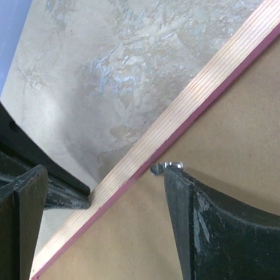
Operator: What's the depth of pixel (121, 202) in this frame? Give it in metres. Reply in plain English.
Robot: From the lens, pixel (121, 202) is about 0.189 metres away.
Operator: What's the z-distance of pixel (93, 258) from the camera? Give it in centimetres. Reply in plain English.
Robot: Measured from the camera, pixel (93, 258) is 20.4 centimetres away.
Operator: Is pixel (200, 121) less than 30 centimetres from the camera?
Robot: yep
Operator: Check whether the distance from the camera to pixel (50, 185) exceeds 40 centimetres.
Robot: nope
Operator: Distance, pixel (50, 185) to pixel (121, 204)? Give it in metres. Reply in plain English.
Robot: Straight-line distance, pixel (50, 185) to pixel (121, 204): 0.054 metres.
